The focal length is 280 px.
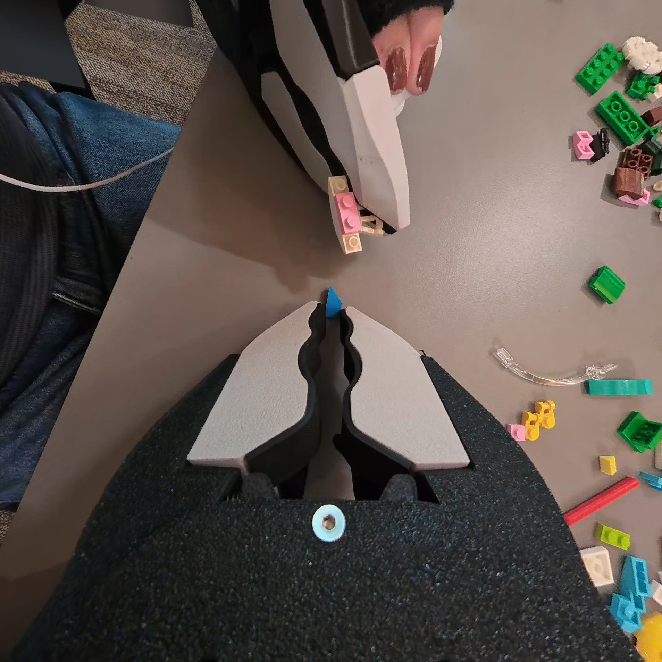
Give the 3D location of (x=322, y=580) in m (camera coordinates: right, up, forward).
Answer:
(-0.001, -0.038, 0.043)

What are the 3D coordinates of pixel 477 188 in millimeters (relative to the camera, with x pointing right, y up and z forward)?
(85, 83, 162)

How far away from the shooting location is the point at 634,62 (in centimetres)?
17.1

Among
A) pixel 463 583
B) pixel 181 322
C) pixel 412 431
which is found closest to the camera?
pixel 463 583

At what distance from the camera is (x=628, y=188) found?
163 mm

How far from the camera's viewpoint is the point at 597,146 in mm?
167

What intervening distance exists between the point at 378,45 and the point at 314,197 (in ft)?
0.221

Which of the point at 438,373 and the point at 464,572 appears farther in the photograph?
the point at 438,373

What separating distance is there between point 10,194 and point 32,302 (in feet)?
0.229

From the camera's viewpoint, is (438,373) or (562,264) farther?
(562,264)

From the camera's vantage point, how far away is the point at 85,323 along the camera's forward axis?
0.795 feet

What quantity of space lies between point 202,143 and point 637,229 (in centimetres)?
25.9

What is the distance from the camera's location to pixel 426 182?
15.9 cm

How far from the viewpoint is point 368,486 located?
0.141 metres

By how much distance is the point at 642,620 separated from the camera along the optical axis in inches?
5.83

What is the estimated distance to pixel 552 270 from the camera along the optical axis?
16.2 centimetres

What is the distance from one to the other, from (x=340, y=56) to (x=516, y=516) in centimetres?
12.7

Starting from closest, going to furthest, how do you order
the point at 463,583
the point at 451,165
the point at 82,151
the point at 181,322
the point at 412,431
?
the point at 463,583
the point at 412,431
the point at 181,322
the point at 451,165
the point at 82,151

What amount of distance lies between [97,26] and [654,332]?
4.956 ft

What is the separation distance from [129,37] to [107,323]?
1.302 m

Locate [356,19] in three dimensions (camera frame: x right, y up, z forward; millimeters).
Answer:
(8, 92, 82)

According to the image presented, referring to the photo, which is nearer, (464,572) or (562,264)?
(464,572)

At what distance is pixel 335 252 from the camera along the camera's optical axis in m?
0.150
